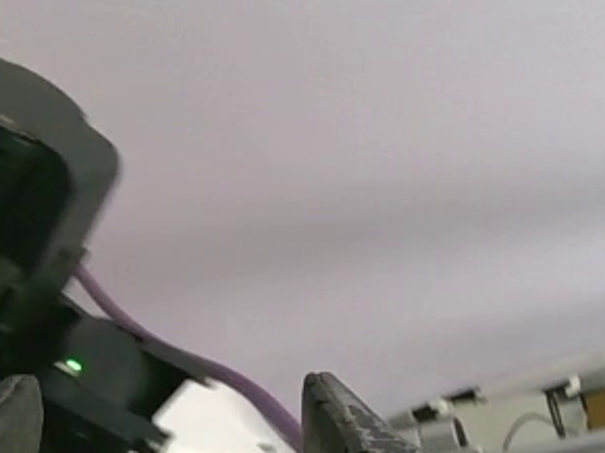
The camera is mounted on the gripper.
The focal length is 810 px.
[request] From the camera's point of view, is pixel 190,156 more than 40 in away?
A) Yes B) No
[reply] B)
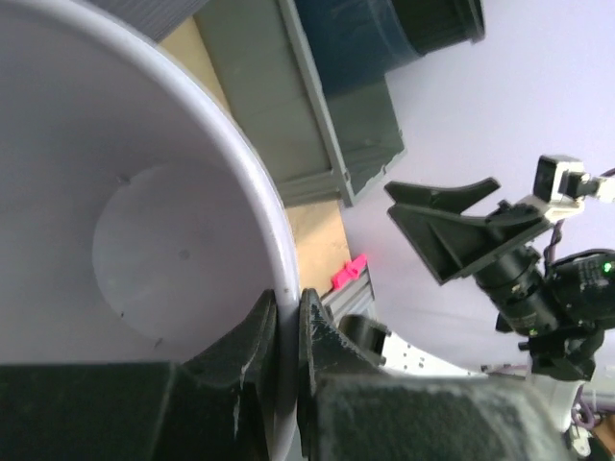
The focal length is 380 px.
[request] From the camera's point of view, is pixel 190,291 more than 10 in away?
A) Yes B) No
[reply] B)
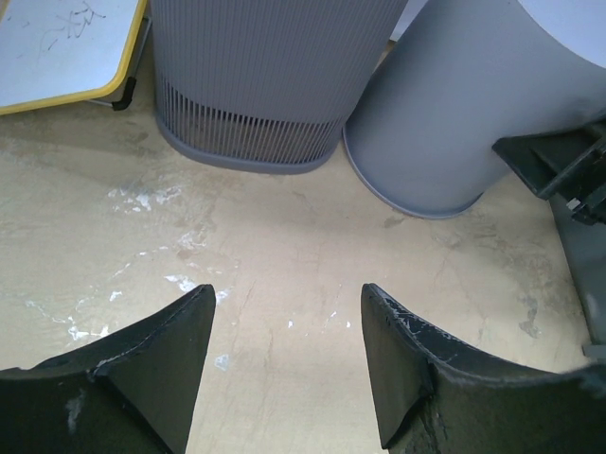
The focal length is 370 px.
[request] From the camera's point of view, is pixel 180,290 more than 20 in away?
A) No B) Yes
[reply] A)
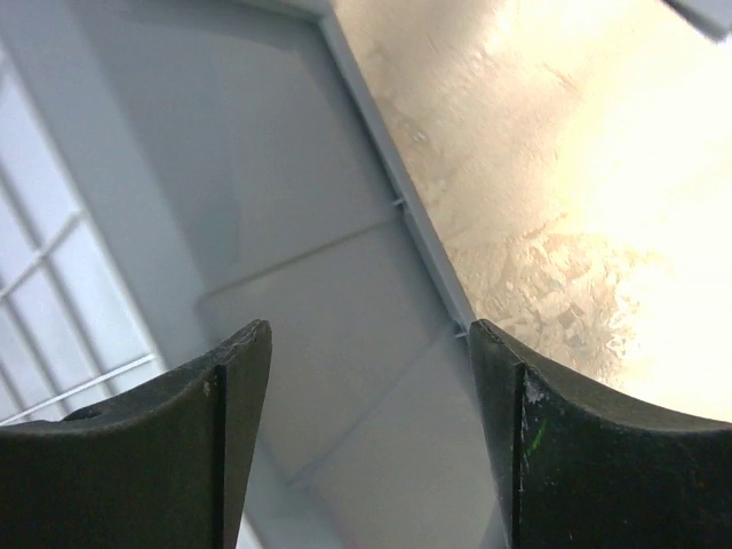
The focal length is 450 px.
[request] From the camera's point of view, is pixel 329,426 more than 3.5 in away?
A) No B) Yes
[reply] B)
